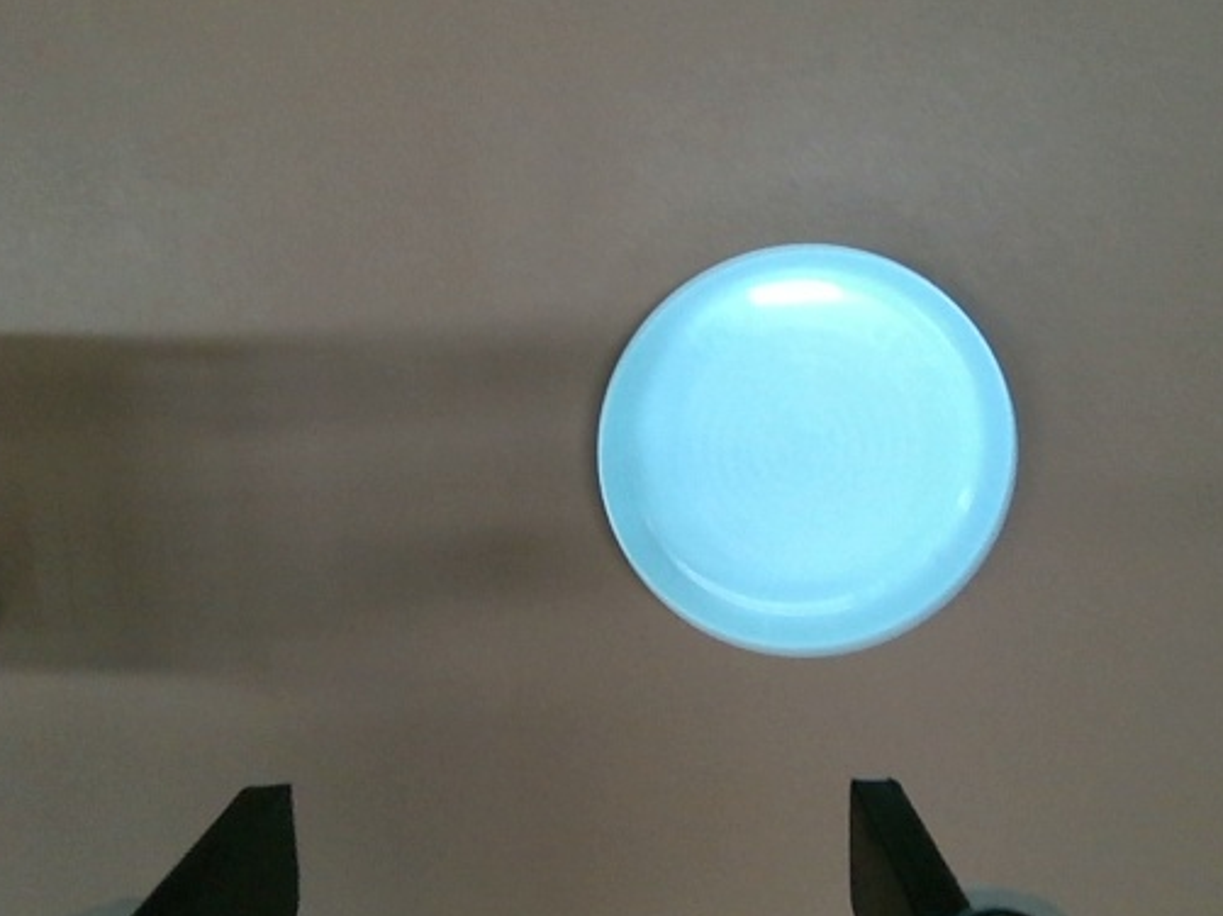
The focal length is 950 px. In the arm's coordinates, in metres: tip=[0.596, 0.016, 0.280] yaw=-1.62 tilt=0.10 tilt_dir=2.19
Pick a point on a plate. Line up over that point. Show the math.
Plate: at (810, 439)
Going straight down, the gripper lands at: (654, 476)
Offset right in the image ≈ 0.071 m
Offset up in the image ≈ 0.018 m
Image right, in the arm's axes = (cos(yaw), sin(yaw)) = (cos(-1.62), sin(-1.62)) = (-0.049, -0.999)
Image up, in the arm's axes = (-sin(yaw), cos(yaw)) = (0.999, -0.049)
Move = offset right · image right + offset up · image up = 0.071 · (-0.049, -0.999) + 0.018 · (0.999, -0.049) = (0.015, -0.072) m
Target = tip + move = (0.596, 0.016) + (0.015, -0.072) = (0.611, -0.056) m
Distance to move = √(0.015² + (-0.072)²) = 0.074 m
Already lined up (within 0.02 m)? 0.074 ≥ 0.02, so no
